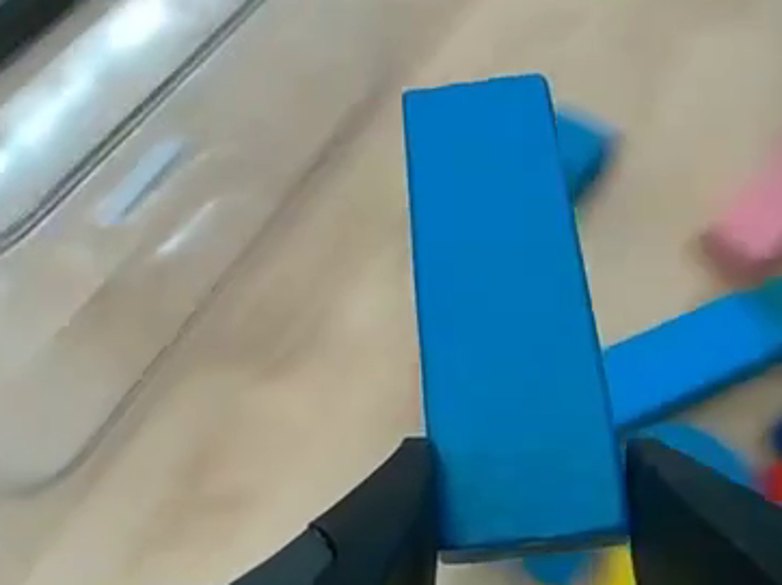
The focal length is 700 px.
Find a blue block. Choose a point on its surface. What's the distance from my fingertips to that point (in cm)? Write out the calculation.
Where the fingertips would meet: at (524, 483), depth ≈ 11.0 cm
Blue block: at (519, 417), depth ≈ 10.7 cm
Forward = object depth - fingertip depth = 10.7 - 11.0 = -0.3 cm
Right of the fingertips ≈ -0.1 cm
Down from the fingertips ≈ -1.0 cm
Distance = √(forward² + right² + down²) = √((-0.3)² + (-0.1)² + (-1.0)²) = 1.0 cm
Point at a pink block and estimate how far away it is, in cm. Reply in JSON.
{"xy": [772, 214], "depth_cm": 23.9}
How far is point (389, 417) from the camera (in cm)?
22.0
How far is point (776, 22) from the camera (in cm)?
30.5
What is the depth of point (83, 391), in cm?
22.3
